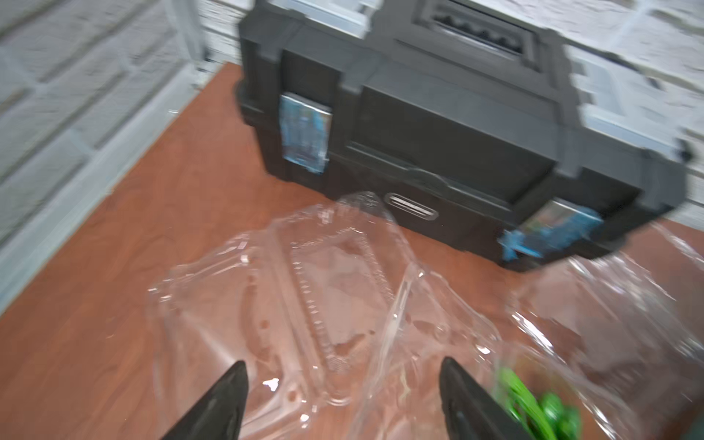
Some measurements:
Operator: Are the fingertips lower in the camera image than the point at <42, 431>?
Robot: No.
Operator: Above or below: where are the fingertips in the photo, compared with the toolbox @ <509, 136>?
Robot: Below.
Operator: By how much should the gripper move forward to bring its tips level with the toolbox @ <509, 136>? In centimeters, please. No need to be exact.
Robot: About 13 cm.
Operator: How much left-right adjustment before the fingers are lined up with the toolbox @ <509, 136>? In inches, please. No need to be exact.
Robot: Right: 5 in.
